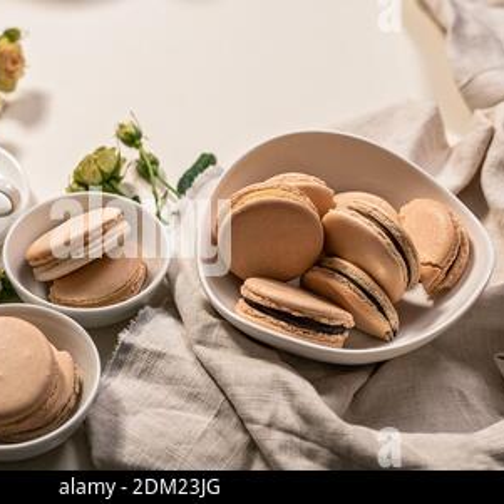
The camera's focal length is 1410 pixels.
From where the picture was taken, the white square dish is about 81cm away.
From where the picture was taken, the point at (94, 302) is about 76cm away.
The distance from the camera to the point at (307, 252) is 74cm.
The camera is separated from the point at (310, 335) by 73cm.
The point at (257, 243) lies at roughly 74cm from the camera.
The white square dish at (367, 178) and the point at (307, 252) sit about 9cm from each other.
